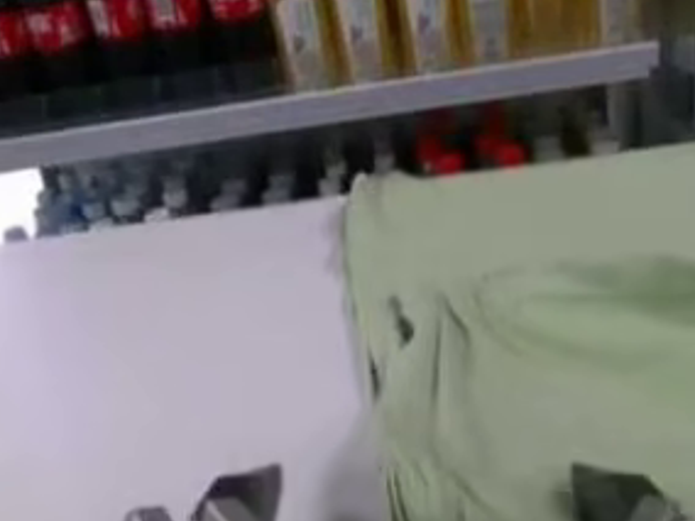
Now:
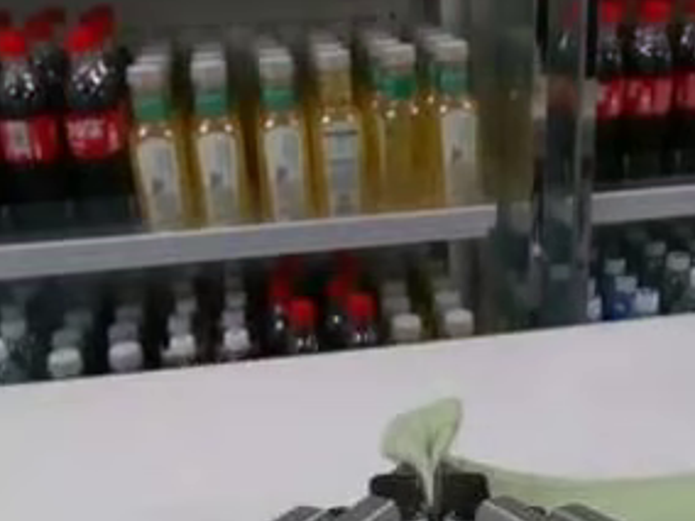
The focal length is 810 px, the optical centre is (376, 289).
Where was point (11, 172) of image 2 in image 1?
[159, 41]
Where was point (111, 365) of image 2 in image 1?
hidden
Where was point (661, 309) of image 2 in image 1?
out of view
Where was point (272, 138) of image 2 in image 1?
out of view
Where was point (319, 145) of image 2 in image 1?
out of view
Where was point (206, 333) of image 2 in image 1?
hidden
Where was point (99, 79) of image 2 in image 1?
out of view
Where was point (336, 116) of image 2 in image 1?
out of view
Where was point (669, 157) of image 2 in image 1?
out of view
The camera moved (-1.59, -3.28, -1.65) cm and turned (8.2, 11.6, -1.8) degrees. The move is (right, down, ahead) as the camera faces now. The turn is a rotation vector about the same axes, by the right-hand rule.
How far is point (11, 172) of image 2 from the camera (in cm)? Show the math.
Same point in image 1: (159, 41)
Lens distortion: small
With the camera's turn undone = (159, 41) rotated by (-8.2, -11.6, 1.8) degrees = (-12, 140)
Parallax in y = 140 - 172 = -32 px
Pixels from centre = 140 - 289 = -149 px
Depth = (focal length * move down - pixels from centre * move ahead) / parallax = (810 * (-3.28) - (-149) * (-1.65)) / (-32) = (-2656.8 - 245.85) / (-32) = -2902.65 / (-32) = 90.7 cm
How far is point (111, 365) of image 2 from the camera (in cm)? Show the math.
Same point in image 1: hidden, so can't triangulate
Estimated depth ≈ 104.6 cm
